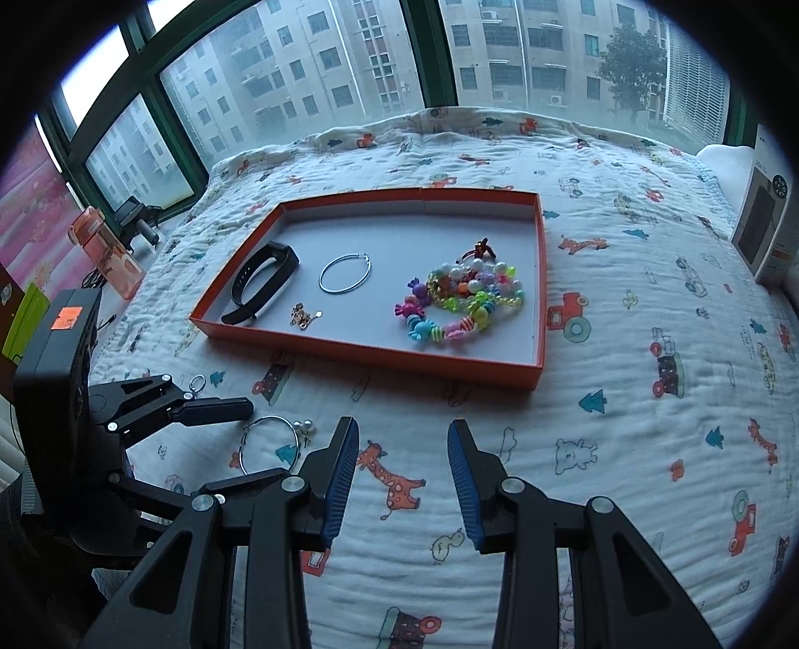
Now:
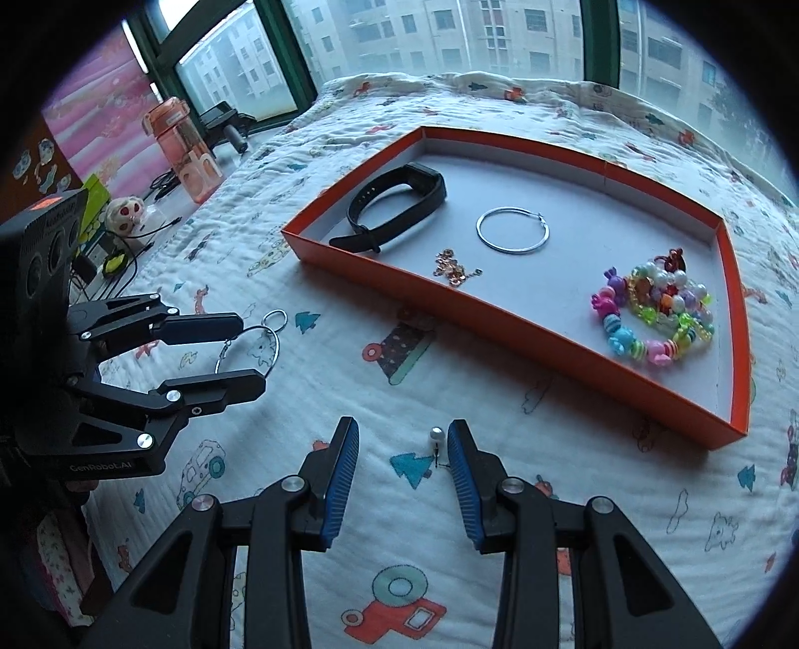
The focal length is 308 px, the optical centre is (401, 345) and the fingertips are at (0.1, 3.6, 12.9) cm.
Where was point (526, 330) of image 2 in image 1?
[347, 348]
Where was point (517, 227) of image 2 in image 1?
[348, 270]
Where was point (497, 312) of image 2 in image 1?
[326, 342]
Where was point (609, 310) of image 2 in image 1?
[410, 312]
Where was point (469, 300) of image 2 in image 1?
[309, 339]
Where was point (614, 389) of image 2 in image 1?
[423, 368]
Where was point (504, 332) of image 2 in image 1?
[335, 352]
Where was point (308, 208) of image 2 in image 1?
[205, 295]
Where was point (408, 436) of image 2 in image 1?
[284, 435]
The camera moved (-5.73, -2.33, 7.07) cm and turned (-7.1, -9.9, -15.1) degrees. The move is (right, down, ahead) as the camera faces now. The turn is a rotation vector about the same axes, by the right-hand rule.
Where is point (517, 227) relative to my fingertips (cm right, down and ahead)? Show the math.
Match in image 1: (348, 270)
Lens distortion: too large to triangulate
Depth: about 18.7 cm
Right of the camera: about 7.9 cm
Down from the camera: about -8.0 cm
From the fingertips = (right, down, depth) - fingertips = (7.9, -8.0, 18.7) - (0.1, 3.6, 12.9) = (7.8, -11.6, 5.8) cm
Between the fingers? no
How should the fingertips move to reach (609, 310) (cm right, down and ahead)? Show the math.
Match in image 1: (410, 312)
Lens distortion: too large to triangulate
Depth: about 13.4 cm
Right of the camera: about 11.0 cm
Down from the camera: about -1.9 cm
From the fingertips = (right, down, depth) - fingertips = (11.0, -1.9, 13.4) - (0.1, 3.6, 12.9) = (10.9, -5.5, 0.5) cm
Between the fingers? no
